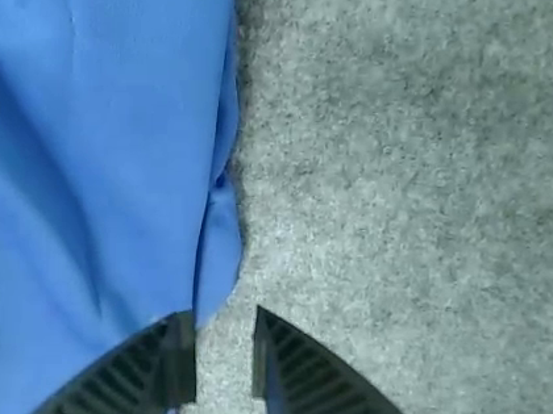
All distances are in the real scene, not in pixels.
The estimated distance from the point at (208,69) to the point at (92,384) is 9.8cm.
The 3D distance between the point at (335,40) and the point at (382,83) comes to 2.2cm.
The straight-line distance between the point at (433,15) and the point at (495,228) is 8.0cm.
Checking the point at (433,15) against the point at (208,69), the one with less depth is the point at (208,69).
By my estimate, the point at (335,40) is 20.8cm from the camera.
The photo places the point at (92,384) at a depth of 10.2cm.
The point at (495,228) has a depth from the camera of 22.7cm.
